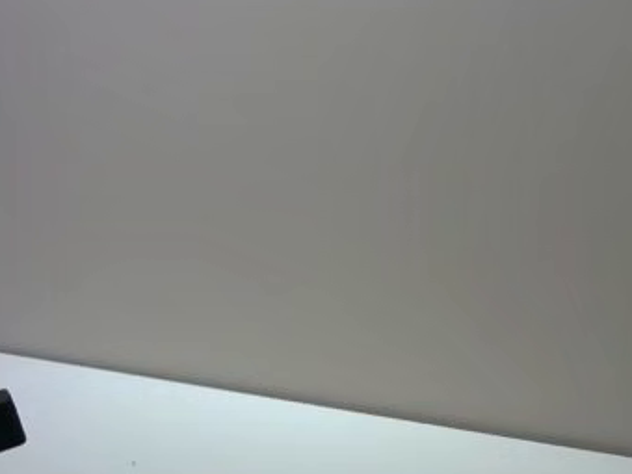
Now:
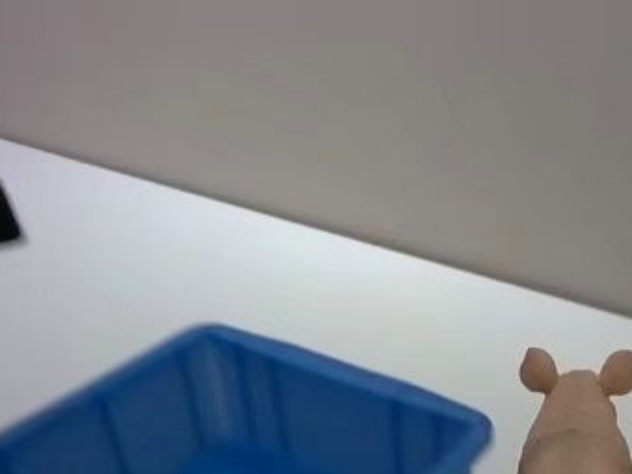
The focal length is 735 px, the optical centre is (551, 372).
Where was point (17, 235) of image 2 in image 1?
[23, 440]
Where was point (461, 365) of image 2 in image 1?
out of view
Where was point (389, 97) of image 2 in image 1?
[316, 270]
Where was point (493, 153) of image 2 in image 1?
[416, 310]
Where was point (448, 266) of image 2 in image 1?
[383, 416]
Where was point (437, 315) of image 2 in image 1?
[377, 463]
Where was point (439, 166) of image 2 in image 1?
[367, 326]
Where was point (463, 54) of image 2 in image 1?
[382, 228]
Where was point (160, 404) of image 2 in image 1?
out of view
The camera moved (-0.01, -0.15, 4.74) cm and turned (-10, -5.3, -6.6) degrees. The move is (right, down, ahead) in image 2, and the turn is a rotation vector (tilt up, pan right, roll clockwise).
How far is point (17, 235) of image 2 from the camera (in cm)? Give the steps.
Same point in image 1: (23, 440)
Lens distortion: too large to triangulate
Estimated depth ≈ 20.2 cm
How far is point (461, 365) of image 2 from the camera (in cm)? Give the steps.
Same point in image 1: out of view, so can't triangulate
Estimated depth ≈ 50.6 cm
